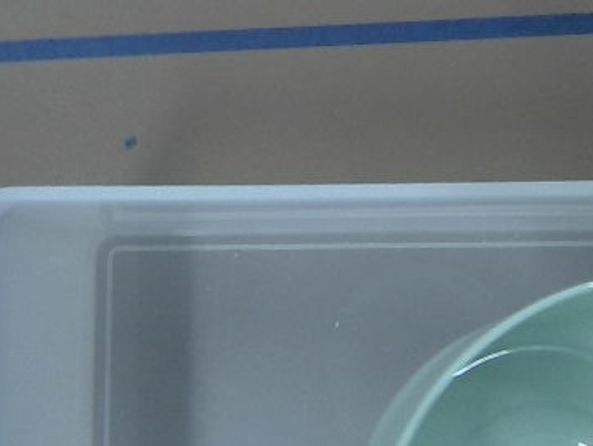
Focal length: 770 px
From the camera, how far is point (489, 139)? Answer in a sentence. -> The camera sees point (489, 139) at a depth of 0.337 meters.
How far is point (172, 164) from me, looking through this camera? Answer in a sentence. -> The picture puts point (172, 164) at a depth of 0.342 meters.
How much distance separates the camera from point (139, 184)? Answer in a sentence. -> In this image, the depth of point (139, 184) is roughly 0.342 meters.
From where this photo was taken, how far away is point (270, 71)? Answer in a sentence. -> Looking through the camera, point (270, 71) is about 0.342 meters away.
